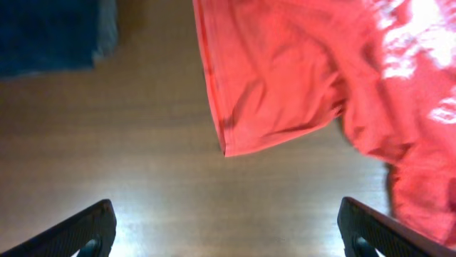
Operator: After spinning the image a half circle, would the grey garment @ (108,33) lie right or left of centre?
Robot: right
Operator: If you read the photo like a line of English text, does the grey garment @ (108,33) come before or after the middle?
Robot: before
